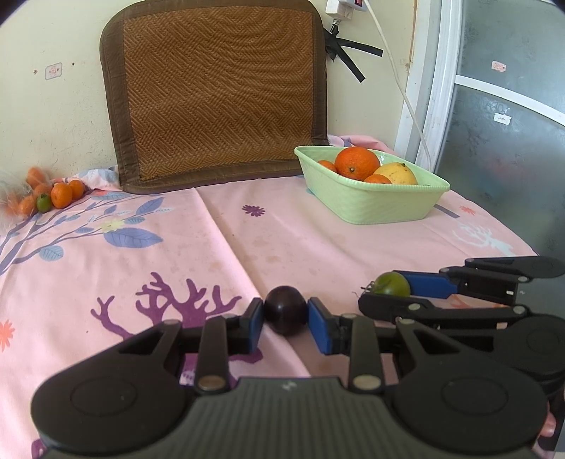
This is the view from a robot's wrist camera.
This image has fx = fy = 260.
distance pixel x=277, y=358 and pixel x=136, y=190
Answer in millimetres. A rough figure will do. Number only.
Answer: 319
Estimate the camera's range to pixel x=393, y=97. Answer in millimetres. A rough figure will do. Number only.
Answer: 547
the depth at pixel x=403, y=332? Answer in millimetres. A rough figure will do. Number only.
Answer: 84
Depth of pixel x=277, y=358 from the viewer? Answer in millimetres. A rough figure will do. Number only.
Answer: 142
